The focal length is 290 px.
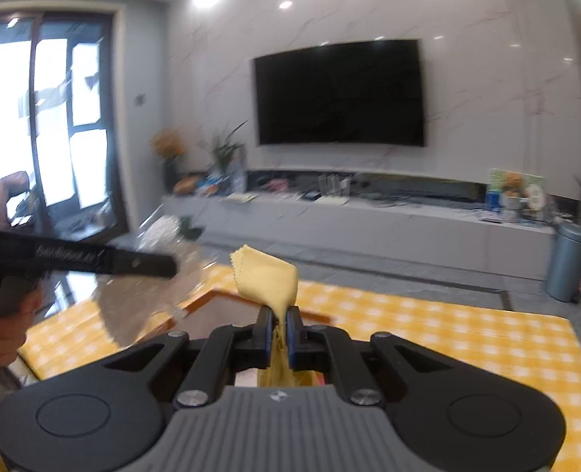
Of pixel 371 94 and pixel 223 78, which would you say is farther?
pixel 223 78

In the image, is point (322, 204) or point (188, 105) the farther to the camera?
point (188, 105)

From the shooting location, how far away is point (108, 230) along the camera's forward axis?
2.60m

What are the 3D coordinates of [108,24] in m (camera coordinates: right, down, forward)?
(-1.832, -2.191, 1.994)

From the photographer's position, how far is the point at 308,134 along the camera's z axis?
195.0cm

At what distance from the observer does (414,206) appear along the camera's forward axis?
5.814 ft

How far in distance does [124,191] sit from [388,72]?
2527mm

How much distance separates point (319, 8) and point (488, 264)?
2.07 metres

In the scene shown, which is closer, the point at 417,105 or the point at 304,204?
the point at 417,105

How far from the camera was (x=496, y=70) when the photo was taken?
128.6 centimetres

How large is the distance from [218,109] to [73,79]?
1.54 m

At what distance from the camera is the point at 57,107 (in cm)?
189.4

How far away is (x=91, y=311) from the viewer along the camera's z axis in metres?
0.60

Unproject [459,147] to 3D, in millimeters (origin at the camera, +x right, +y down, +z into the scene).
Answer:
(1066, -561, 1583)

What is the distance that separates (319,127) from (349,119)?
0.717 ft

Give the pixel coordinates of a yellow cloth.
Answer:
[267, 278]

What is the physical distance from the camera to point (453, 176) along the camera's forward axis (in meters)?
1.66

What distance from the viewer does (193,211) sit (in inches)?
98.15
